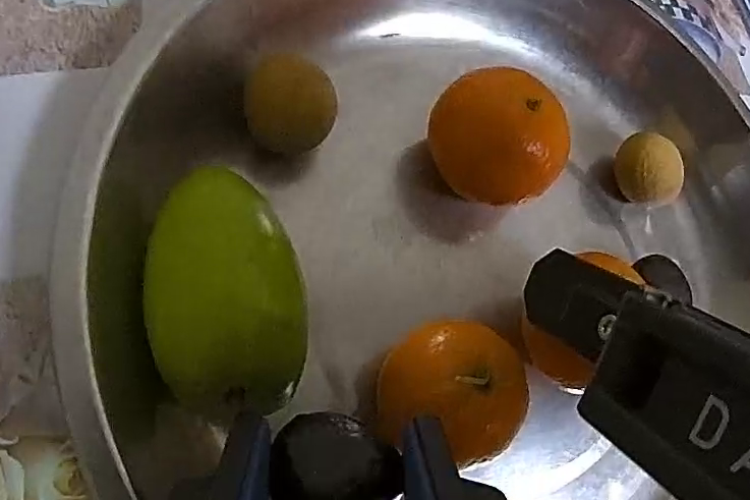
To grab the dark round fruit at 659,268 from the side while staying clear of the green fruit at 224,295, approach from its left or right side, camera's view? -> Right
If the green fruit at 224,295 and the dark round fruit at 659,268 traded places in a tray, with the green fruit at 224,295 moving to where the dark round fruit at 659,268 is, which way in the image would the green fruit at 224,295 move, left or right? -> Right
